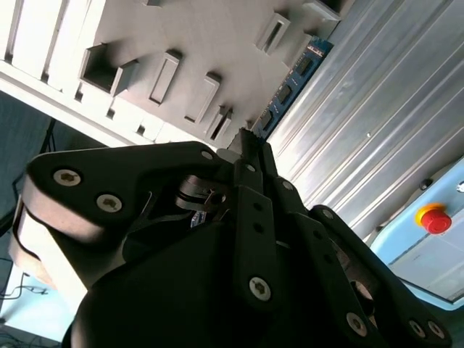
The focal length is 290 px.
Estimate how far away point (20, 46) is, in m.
0.31
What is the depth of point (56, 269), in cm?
7.5
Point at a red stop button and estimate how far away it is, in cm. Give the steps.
Position in the image: (436, 220)
Edges: (427, 212), (445, 231)
Size in pixels = √((445 − 427)² + (231 − 212)²) = 26 px
True size ≈ 2.9 cm
Depth = focal length × true size / size in pixels = 290 × 2.9 / 26 = 32.3 cm
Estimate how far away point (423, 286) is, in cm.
42.8
